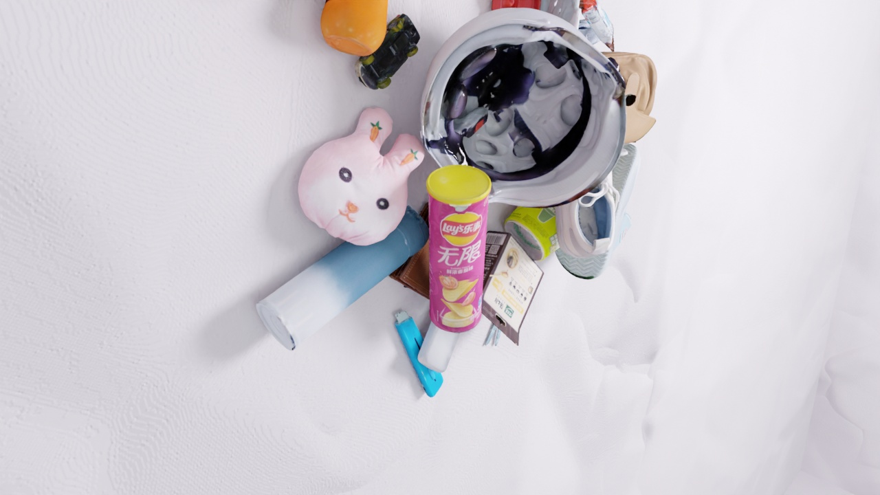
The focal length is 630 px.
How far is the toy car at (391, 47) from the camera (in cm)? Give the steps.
Edges: (414, 24), (363, 84)
Real size parallel to the image plane ≈ 8.7 cm
Size in the image = √((414 − 363)² + (84 − 24)²) = 79 px
Depth = focal length × real size ÷ size in the image = 630 × 8.7 ÷ 79 = 69.4 cm
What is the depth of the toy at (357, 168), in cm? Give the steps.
Edges: (414, 135), (328, 233)
Real size parallel to the image plane ≈ 14.4 cm
Size in the image = √((414 − 328)² + (233 − 135)²) = 130 px
Depth = focal length × real size ÷ size in the image = 630 × 14.4 ÷ 130 = 69.8 cm
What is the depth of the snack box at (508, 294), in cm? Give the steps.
Edges: (514, 239), (508, 338)
Real size parallel to the image plane ≈ 14.2 cm
Size in the image = √((514 − 508)² + (338 − 239)²) = 99 px
Depth = focal length × real size ÷ size in the image = 630 × 14.2 ÷ 99 = 90.4 cm
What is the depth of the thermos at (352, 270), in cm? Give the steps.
Edges: (268, 331), (418, 213)
Real size parallel to the image plane ≈ 21.8 cm
Size in the image = √((418 − 268)² + (331 − 213)²) = 191 px
Depth = focal length × real size ÷ size in the image = 630 × 21.8 ÷ 191 = 71.9 cm
